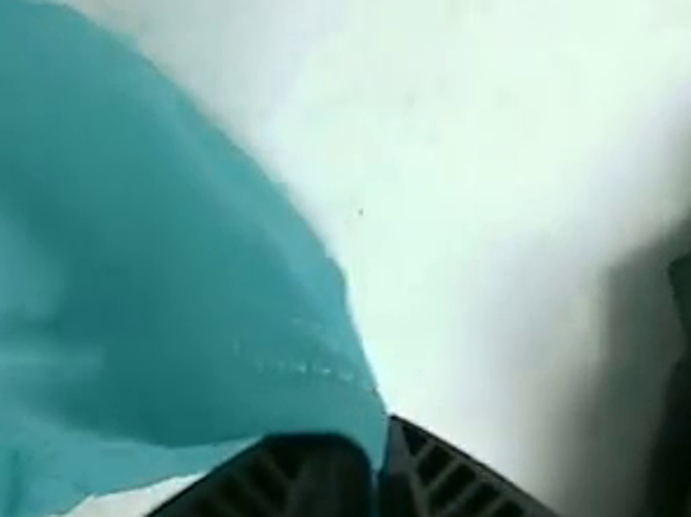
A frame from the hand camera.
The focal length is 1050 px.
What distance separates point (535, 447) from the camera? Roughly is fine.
20 centimeters

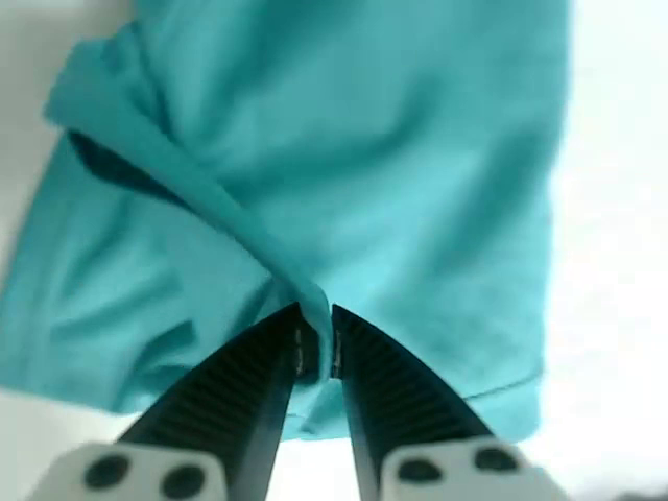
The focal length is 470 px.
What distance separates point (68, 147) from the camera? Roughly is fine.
15 centimeters

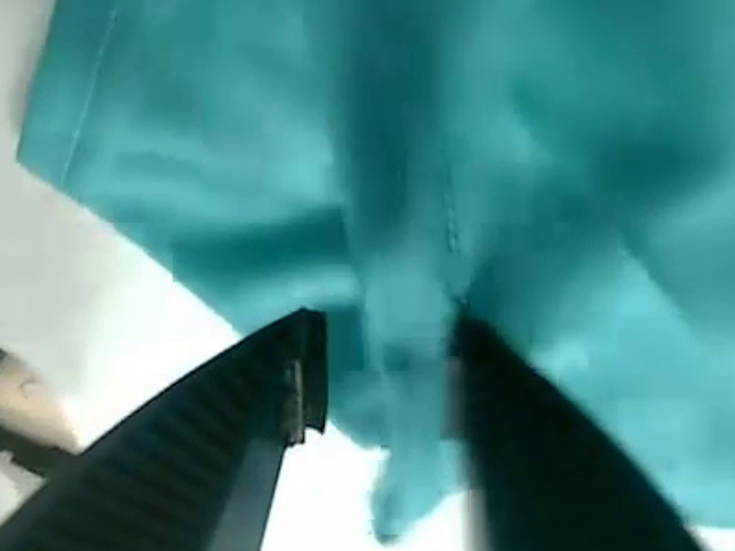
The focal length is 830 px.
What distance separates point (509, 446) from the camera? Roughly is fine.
10 centimeters

